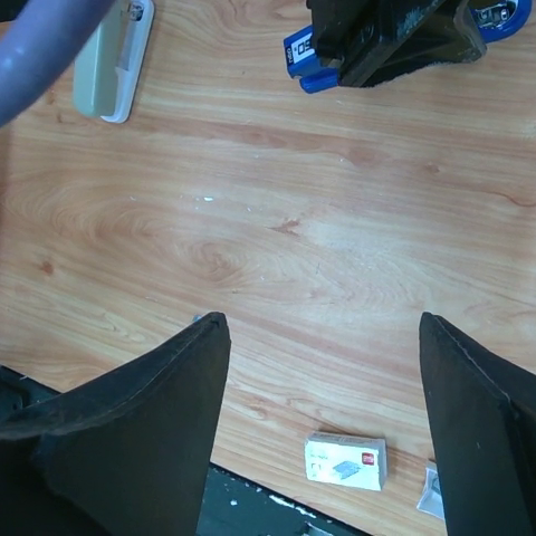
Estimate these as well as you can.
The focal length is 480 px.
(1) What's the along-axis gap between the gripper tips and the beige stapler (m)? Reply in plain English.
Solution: 0.282 meters or so.
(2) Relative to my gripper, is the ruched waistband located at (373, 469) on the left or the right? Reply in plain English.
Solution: I can't see the ruched waistband here.
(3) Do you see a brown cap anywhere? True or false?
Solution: false
